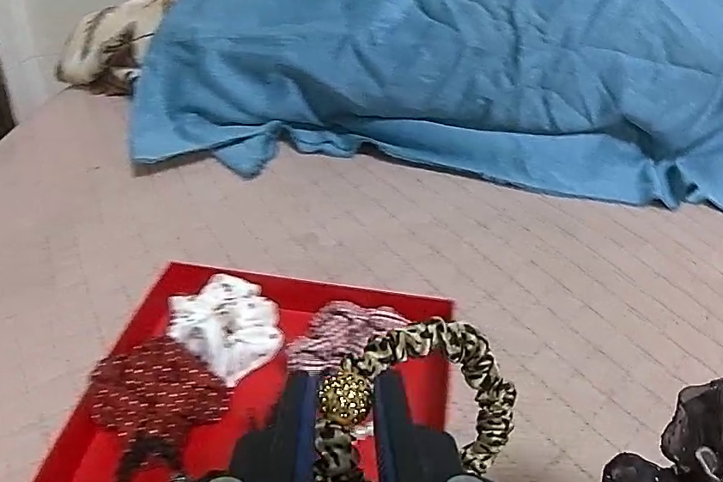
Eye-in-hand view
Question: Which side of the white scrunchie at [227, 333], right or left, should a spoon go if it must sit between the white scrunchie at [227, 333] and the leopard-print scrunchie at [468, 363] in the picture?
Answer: right

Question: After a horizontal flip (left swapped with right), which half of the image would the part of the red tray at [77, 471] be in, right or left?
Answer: right

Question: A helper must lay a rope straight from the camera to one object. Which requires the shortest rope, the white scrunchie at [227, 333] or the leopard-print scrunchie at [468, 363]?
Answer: the leopard-print scrunchie

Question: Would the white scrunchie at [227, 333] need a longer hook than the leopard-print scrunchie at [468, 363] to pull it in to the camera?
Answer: yes

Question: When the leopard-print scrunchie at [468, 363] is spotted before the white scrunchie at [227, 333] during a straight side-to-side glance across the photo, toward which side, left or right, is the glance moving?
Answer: left

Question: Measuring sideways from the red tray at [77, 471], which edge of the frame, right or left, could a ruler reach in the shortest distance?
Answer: left

